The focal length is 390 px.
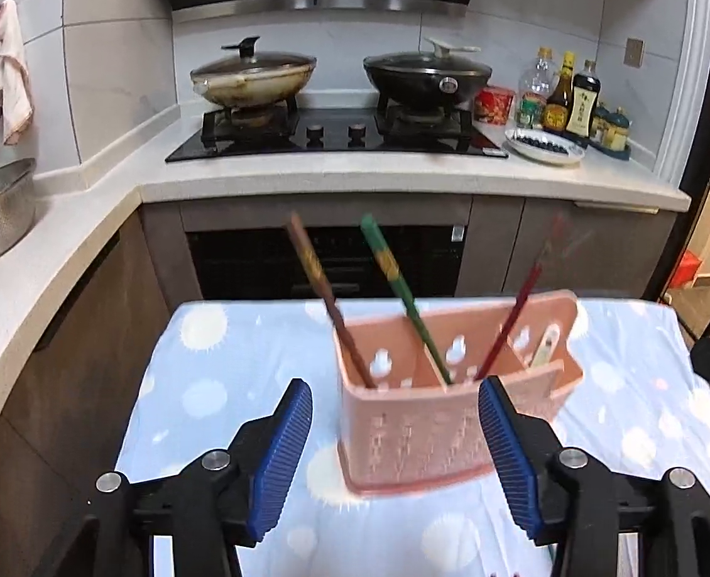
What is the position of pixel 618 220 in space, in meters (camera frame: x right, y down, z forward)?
(0.631, -0.165, 0.765)

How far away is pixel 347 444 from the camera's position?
255mm

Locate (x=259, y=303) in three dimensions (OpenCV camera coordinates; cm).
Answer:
(-11.0, 1.8, 43.4)

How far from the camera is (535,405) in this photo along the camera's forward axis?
9.44 inches

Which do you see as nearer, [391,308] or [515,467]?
[515,467]

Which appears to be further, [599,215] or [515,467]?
[599,215]

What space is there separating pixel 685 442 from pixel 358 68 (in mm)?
1214

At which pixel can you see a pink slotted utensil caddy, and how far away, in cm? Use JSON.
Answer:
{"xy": [429, 428], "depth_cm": 22.7}

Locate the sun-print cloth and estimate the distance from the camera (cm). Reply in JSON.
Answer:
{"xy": [242, 378], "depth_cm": 37.8}

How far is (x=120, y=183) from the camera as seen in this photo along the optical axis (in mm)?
664

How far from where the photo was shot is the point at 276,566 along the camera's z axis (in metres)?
0.233

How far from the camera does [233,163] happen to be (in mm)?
720

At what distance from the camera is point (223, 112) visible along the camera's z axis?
86.8 cm

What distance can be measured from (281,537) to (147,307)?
648 mm

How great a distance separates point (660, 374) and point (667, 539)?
46.5 cm

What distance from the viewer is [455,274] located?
33.57 inches

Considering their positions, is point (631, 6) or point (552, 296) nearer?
point (552, 296)

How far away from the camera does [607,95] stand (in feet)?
3.250

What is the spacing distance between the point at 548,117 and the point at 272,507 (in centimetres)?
122.2
